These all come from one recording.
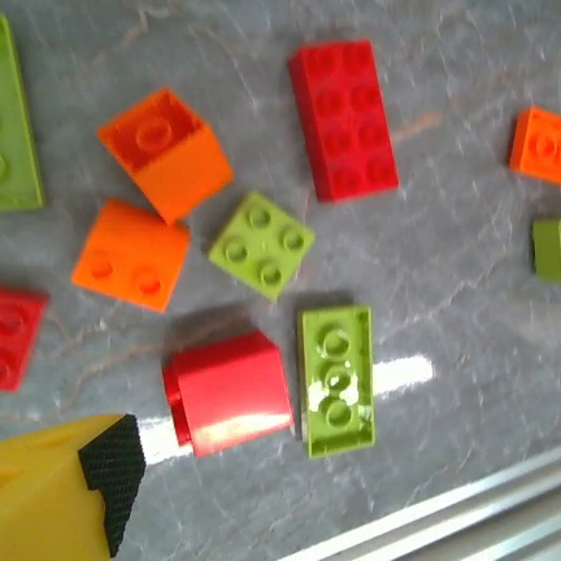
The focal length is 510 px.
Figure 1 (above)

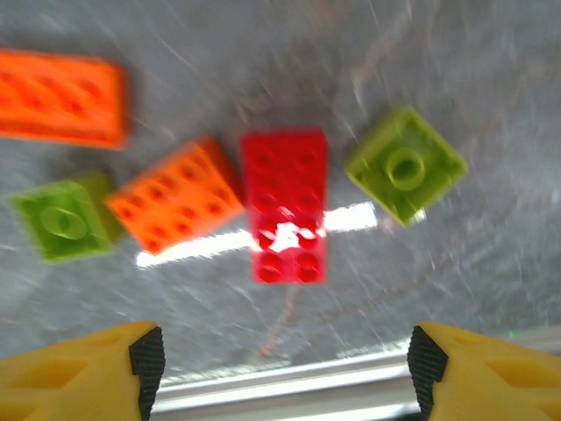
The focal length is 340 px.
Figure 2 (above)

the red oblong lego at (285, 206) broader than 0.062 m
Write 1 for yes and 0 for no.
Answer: 0
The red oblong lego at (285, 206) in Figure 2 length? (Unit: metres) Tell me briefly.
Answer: around 0.063 m
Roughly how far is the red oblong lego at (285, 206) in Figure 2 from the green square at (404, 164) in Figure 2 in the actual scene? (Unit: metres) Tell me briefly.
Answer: Around 0.047 m, point to point.
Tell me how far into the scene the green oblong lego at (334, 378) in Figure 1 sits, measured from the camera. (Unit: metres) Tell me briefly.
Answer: Depth: 0.229 m.
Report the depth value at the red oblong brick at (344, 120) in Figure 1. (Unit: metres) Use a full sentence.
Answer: The red oblong brick at (344, 120) in Figure 1 sits about 0.211 m away.
